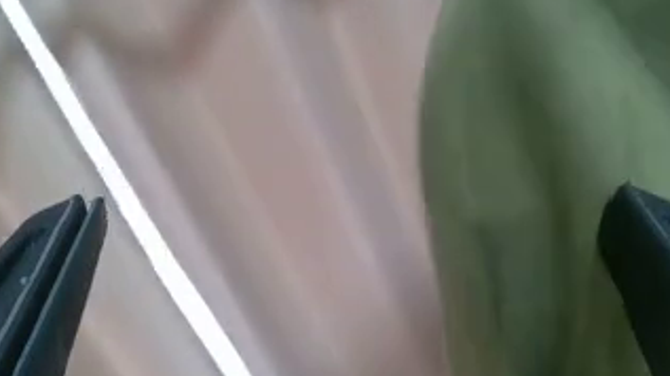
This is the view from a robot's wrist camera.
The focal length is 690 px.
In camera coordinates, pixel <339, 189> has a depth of 757 mm.
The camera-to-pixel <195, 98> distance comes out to 684 mm.
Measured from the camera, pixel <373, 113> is 746 mm away.
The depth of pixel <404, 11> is 732 mm.
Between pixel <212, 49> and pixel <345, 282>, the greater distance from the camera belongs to pixel <345, 282>.
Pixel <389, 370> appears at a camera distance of 879 mm.
